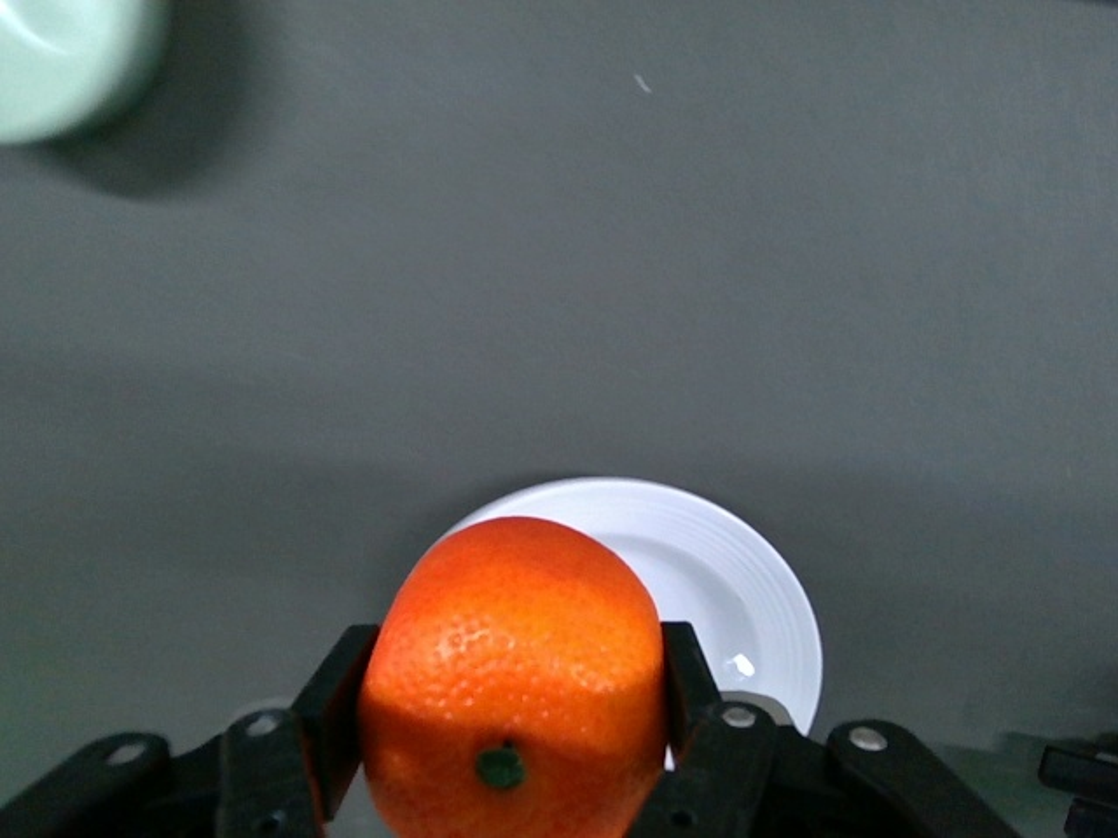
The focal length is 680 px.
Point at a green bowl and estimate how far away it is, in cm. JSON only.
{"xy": [79, 60], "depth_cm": 29.6}
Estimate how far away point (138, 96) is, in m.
0.307
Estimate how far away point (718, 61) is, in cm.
30.5
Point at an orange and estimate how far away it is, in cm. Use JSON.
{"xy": [510, 706], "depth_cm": 12.0}
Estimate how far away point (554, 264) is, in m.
0.330
